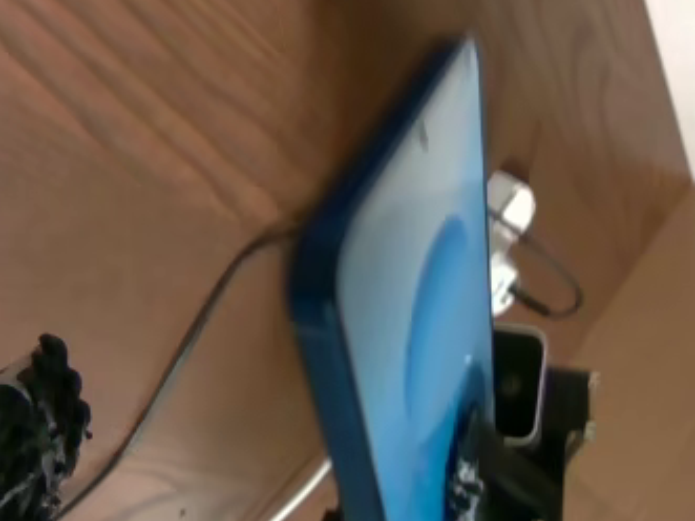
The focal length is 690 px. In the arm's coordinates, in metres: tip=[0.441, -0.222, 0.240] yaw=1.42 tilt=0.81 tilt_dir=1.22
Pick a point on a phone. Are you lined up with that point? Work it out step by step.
Phone: pixel (391, 278)
Going straight down, the gripper lands at: (364, 365)
Offset right in the picture ≈ 0.010 m
Offset up in the picture ≈ 0.006 m
Picture right, in the arm's axes = (cos(yaw), sin(yaw)) = (cos(1.42), sin(1.42)) = (0.150, 0.989)
Picture up, in the arm's axes = (-sin(yaw), cos(yaw)) = (-0.989, 0.150)
Move = offset right * picture right + offset up * picture up = 0.010 * (0.150, 0.989) + 0.006 * (-0.989, 0.150) = (-0.004, 0.011) m
Goal = tip + move = (0.441, -0.222) + (-0.004, 0.011) = (0.437, -0.211) m
Distance to move = sqrt((-0.004)^2 + 0.011^2) = 0.012 m
Lined up (within 0.02 m)? 0.012 < 0.02, so yes
